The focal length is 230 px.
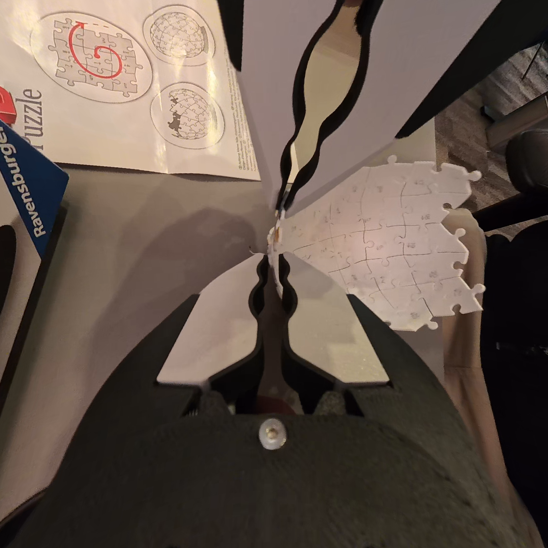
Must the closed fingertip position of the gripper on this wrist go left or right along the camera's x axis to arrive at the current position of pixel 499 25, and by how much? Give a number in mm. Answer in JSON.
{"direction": "right", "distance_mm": 54}

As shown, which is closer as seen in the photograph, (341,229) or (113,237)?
(113,237)

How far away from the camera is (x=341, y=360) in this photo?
0.224 feet

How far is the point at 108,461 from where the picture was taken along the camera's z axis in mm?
48

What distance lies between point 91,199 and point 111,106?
0.065 metres

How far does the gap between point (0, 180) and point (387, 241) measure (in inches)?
8.18

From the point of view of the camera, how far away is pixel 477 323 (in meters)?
0.273

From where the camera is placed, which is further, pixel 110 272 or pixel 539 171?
pixel 539 171

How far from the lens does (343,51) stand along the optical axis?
0.247 meters

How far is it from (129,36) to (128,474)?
24.6cm

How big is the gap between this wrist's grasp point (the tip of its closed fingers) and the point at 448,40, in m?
0.107

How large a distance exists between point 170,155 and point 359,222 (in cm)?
14.2

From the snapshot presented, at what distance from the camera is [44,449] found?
0.113 metres

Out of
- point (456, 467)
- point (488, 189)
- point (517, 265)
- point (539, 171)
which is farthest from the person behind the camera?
point (488, 189)

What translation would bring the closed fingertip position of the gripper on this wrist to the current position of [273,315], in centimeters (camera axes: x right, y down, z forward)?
(0.0, 4.1, 2.8)

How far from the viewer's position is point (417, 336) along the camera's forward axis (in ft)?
0.740

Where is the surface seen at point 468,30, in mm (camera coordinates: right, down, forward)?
(49, -61, 57)

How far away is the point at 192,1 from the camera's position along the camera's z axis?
18.3 centimetres

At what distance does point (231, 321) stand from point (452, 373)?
1.015ft

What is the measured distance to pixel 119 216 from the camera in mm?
142

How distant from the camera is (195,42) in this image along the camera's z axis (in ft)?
0.587

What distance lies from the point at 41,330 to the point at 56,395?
1.35 inches

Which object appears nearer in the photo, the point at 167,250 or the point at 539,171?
the point at 167,250

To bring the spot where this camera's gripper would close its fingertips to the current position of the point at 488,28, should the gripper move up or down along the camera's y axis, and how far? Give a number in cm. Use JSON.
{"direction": "up", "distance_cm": 5.0}

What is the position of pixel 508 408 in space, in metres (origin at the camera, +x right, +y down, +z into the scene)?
(0.242, 0.139, 0.237)

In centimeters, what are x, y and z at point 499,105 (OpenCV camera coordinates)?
(207.0, -154.9, 211.0)

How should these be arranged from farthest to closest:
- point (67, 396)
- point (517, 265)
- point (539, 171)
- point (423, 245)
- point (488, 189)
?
1. point (488, 189)
2. point (517, 265)
3. point (539, 171)
4. point (423, 245)
5. point (67, 396)
